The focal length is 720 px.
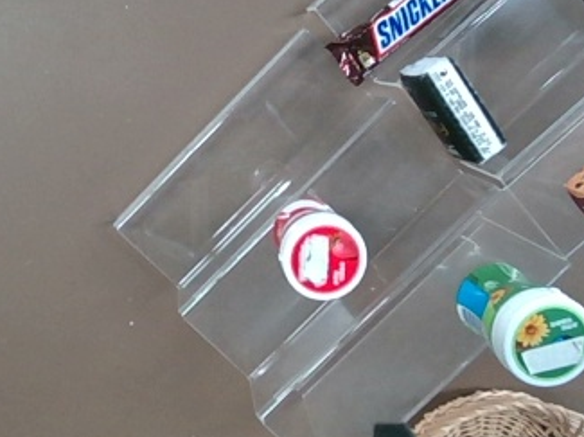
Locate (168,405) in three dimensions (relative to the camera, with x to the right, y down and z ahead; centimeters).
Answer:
(-10.9, 16.4, 62.5)

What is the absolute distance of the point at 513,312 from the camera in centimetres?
39.0

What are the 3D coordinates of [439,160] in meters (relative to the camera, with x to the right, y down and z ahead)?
(0.123, -0.049, 0.612)

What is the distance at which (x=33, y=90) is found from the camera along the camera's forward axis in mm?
562

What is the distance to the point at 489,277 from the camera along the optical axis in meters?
0.446

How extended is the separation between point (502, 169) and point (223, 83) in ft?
0.775

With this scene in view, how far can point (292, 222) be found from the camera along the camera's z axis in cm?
44.2

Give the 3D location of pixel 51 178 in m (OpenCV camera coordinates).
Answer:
(-0.200, -0.033, 0.577)

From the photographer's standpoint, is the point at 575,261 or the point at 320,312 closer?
the point at 320,312

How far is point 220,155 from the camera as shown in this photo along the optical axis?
589 millimetres

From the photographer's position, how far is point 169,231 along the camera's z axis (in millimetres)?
596

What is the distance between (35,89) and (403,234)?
1.085ft

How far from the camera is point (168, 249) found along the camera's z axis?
59.8 cm

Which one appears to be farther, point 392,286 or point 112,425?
point 112,425

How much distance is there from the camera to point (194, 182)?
23.24 inches

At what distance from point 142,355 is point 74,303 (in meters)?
0.074

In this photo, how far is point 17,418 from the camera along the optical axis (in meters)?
0.609

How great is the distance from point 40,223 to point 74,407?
0.540 feet

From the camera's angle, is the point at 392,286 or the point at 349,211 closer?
the point at 392,286

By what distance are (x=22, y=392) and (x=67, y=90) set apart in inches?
10.38

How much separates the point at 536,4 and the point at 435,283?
0.822 ft
